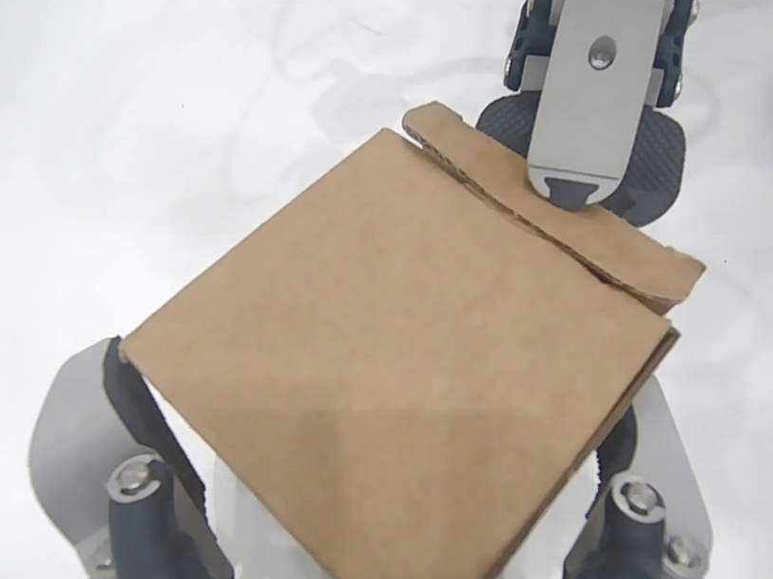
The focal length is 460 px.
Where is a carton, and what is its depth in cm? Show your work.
Location: (387, 302)
Opposite edges: (302, 192), (570, 476)
Size in the image = sqrt((570 - 302)^2 + (476 - 192)^2) = 390 px
Actual size: about 8.4 cm
Depth = focal length * actual size / size in the image = 460 * 8.4 / 390 = 9.9 cm
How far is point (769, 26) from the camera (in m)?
0.261
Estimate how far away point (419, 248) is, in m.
0.099
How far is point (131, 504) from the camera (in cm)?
7.3
